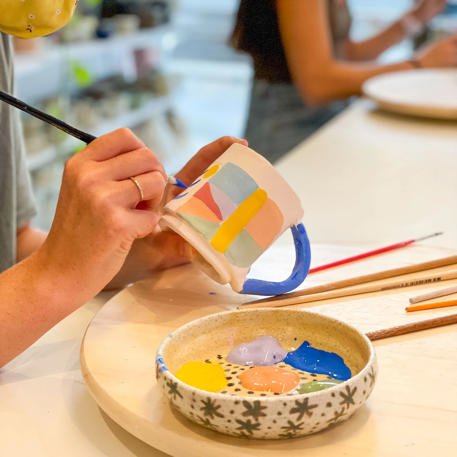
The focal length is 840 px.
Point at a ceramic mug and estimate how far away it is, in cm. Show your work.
Pixel: (239, 220)
Edge pixels: (205, 171), (288, 290)
Span in pixels = sqrt((288 - 205)^2 + (290 - 171)^2) = 145 px
Actual span ≈ 10.8 cm
Depth = focal length * actual span / span in pixels = 840 * 10.8 / 145 = 62.6 cm
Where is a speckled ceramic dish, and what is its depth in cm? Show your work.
Pixel: (267, 408)
Edge pixels: (157, 370), (375, 375)
Span in pixels = sqrt((375 - 157)^2 + (375 - 370)^2) = 218 px
Actual span ≈ 13.0 cm
Depth = focal length * actual span / span in pixels = 840 * 13.0 / 218 = 50.1 cm
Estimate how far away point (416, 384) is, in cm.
54.6
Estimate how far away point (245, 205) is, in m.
0.617
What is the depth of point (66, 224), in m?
0.583
